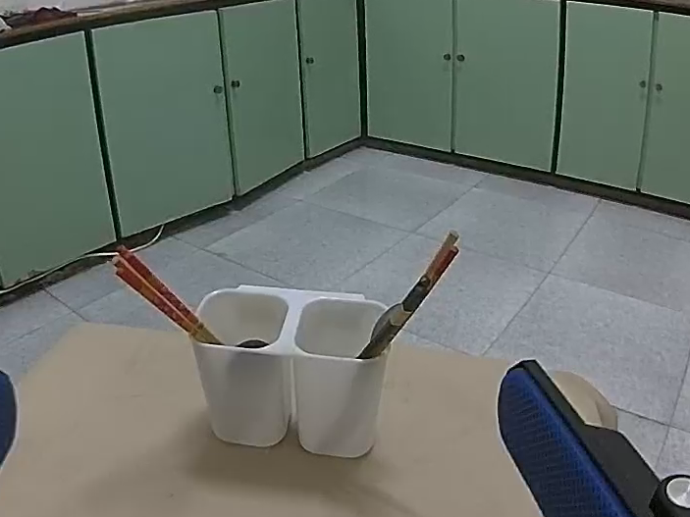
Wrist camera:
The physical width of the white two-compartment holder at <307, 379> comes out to 14.0 centimeters.
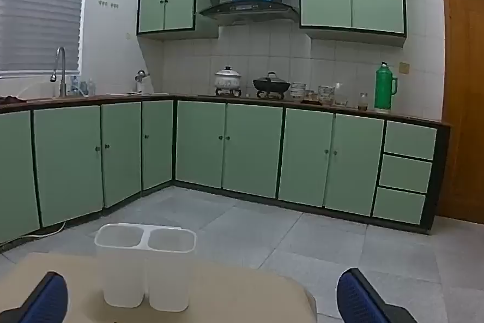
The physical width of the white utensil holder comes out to 14.3 centimeters.
